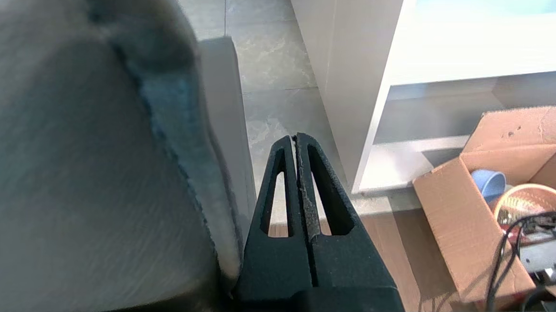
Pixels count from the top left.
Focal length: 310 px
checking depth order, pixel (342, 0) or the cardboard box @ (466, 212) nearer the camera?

cardboard box @ (466, 212)

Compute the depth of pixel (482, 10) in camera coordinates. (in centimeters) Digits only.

72.6

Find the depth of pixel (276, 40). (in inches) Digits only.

61.6

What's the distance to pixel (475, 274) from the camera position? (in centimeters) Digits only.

61.6

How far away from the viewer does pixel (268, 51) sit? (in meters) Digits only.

1.499

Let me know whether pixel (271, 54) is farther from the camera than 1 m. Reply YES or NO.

YES

